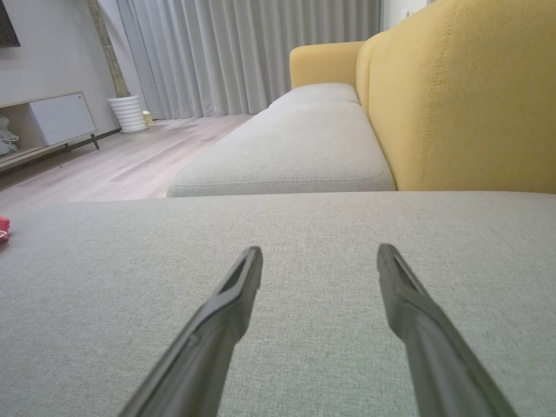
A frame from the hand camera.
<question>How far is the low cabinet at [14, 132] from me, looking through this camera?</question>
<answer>238.5 cm</answer>
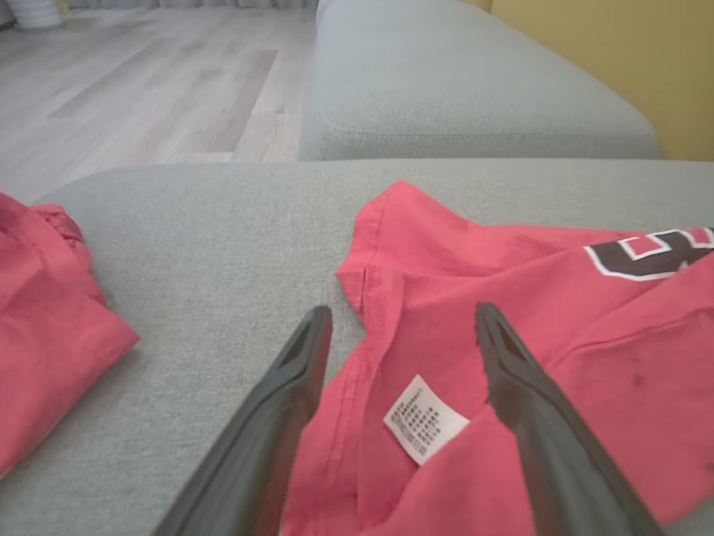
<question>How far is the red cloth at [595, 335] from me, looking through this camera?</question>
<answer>13.6 cm</answer>
